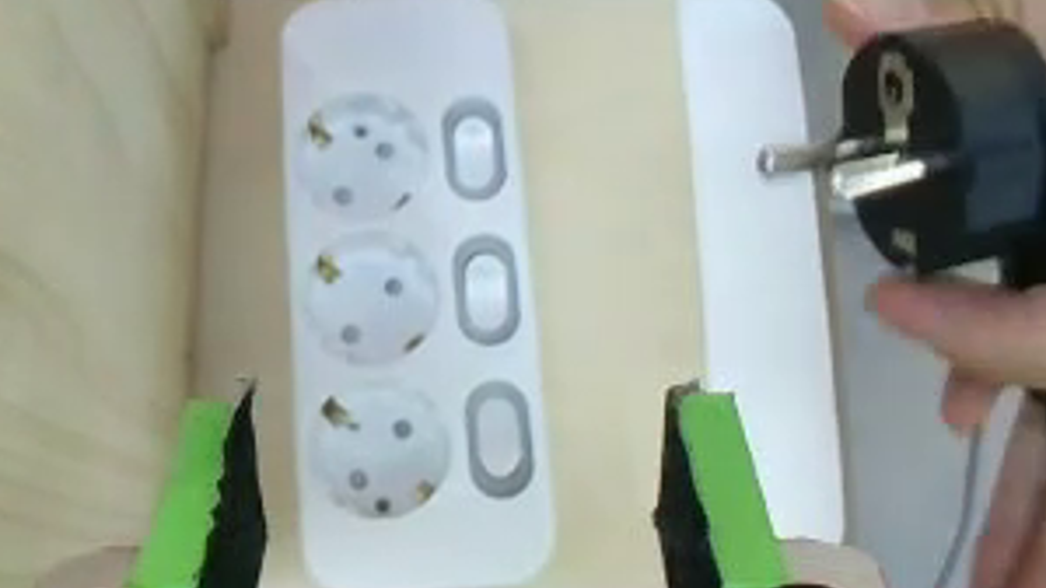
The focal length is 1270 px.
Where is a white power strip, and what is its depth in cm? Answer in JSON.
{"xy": [425, 488], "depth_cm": 33.3}
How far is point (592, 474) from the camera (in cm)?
37.3
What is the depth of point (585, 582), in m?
0.363
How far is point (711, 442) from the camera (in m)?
0.136
